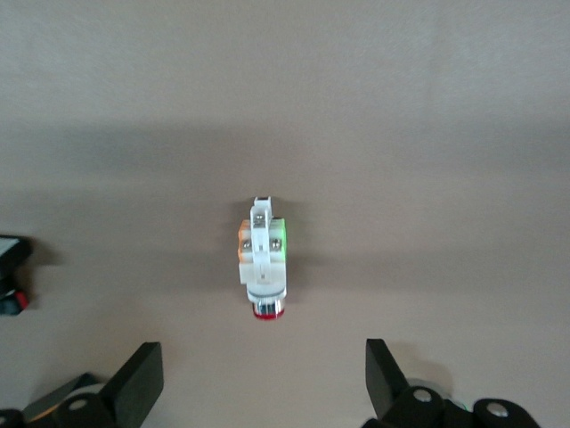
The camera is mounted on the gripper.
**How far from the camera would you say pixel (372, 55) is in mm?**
About 212 millimeters from the camera.

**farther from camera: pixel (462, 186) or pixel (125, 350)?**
I'd go with pixel (125, 350).

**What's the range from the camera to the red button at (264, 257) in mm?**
Looks like 221 millimeters.

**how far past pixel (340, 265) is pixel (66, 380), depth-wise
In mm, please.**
I'd say 39 millimeters.

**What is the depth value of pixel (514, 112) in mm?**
223 millimeters or so.

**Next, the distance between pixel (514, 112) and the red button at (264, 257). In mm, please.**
I'd say 187 millimeters.

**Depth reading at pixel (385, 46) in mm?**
210 millimeters, roughly.

